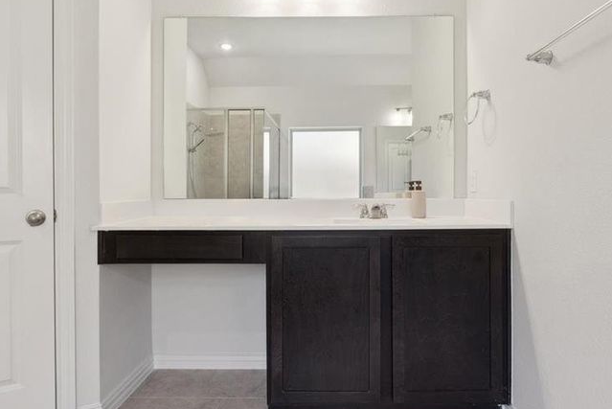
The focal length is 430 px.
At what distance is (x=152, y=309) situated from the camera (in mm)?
2455

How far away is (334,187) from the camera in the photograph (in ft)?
7.76

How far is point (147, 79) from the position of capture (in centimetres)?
236

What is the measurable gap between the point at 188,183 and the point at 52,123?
0.78m

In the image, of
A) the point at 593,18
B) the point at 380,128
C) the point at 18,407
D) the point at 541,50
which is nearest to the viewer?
the point at 593,18

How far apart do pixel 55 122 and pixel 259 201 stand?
1.03 metres

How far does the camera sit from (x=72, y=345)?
1769mm

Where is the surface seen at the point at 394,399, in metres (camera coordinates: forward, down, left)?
(1.80, 0.82, -0.37)

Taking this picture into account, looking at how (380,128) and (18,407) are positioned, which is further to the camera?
(380,128)

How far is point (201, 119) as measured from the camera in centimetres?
239

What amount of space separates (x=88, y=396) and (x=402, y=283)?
4.55 feet

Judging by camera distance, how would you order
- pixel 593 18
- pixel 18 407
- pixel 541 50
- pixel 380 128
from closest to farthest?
1. pixel 593 18
2. pixel 541 50
3. pixel 18 407
4. pixel 380 128

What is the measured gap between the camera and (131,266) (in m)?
2.20

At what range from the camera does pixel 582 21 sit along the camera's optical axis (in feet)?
3.72

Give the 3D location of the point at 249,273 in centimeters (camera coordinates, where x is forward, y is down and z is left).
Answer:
(244, 39, 32)

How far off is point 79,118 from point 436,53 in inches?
71.0

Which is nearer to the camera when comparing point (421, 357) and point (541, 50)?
point (541, 50)

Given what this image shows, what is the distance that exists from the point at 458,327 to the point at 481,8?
1.54 meters

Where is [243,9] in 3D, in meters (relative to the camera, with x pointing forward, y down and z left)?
(2.38, -1.09, 0.34)

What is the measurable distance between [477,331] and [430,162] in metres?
0.94

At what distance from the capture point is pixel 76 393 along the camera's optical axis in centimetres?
179

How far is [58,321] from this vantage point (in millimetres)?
1756

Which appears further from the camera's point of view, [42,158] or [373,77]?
[373,77]
